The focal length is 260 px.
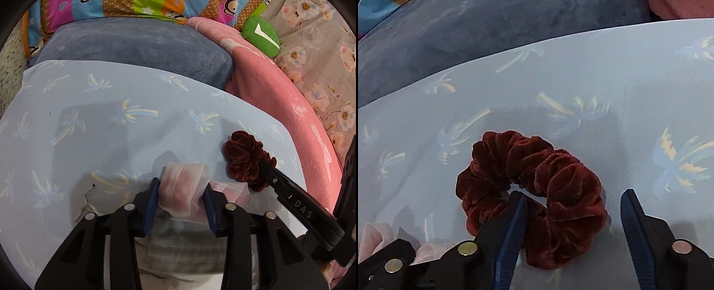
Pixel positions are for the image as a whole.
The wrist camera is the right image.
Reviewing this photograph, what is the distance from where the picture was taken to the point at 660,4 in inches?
15.88

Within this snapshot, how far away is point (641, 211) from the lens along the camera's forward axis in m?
0.096

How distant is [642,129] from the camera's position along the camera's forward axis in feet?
0.470

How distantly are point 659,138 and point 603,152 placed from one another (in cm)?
3.4

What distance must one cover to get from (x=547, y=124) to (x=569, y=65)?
57mm

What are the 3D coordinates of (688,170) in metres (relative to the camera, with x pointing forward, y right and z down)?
(0.120, 0.080, 0.014)

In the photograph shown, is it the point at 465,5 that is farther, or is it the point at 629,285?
the point at 465,5

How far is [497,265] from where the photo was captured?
0.078 metres

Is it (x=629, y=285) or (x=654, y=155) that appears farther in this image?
(x=654, y=155)

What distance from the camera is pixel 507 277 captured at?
0.269 feet

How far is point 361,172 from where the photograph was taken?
0.237 meters

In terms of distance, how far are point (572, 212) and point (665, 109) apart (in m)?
0.090

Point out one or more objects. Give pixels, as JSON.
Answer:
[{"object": "scrunchie", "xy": [531, 195]}]

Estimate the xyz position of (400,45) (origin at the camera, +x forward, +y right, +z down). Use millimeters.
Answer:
(392, -249, -169)

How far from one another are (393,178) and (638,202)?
0.656 ft

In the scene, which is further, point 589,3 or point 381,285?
point 589,3

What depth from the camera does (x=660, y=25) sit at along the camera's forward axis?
7.43 inches

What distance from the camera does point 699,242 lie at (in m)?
0.099
